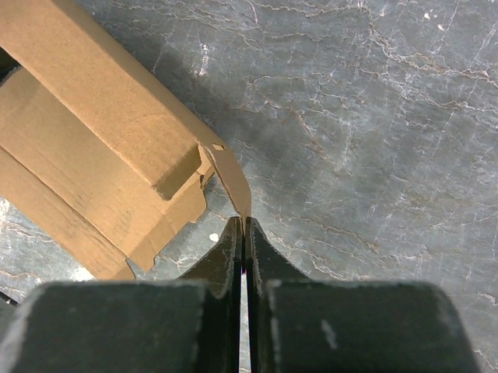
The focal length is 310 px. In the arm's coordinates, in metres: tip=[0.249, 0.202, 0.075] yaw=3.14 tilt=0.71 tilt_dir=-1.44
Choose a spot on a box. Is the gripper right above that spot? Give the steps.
Box: at (107, 162)
Going straight down, the gripper lands at: (254, 196)
Offset right in the image ≈ -0.093 m
Offset up in the image ≈ 0.026 m
Image right, in the arm's axes = (cos(yaw), sin(yaw)) = (cos(3.14), sin(3.14)) = (-1.000, 0.002)
Image up, in the arm's axes = (-sin(yaw), cos(yaw)) = (-0.002, -1.000)
Move = offset right × image right + offset up × image up = -0.093 × (-1.000, 0.002) + 0.026 × (-0.002, -1.000) = (0.093, -0.026) m
Goal = tip + move = (0.249, 0.202) + (0.093, -0.026) = (0.342, 0.176) m
Length of the move = √(0.093² + (-0.026)²) = 0.097 m
Lined up (within 0.02 m)? 0.097 ≥ 0.02, so no
